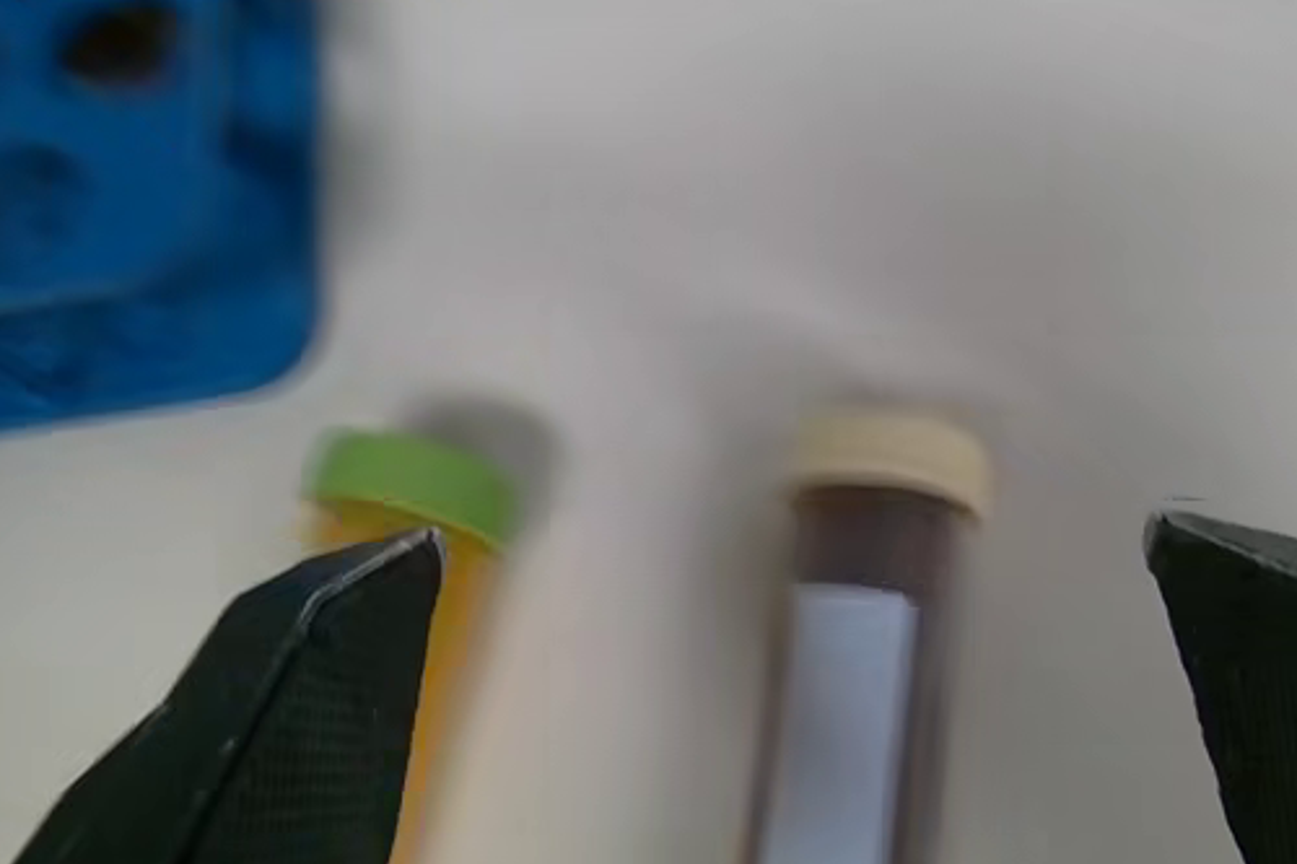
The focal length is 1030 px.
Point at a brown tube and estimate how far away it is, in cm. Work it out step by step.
Position in the image: (841, 777)
Edge pixels: (764, 741), (939, 763)
Size in pixels = √((939 − 764)² + (763 − 741)²) = 176 px
True size ≈ 2.5 cm
Depth = focal length × true size ÷ size in pixels = 1030 × 2.5 ÷ 176 = 14.6 cm
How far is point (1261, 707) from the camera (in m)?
0.080
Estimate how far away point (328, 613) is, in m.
0.074
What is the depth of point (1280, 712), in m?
0.078
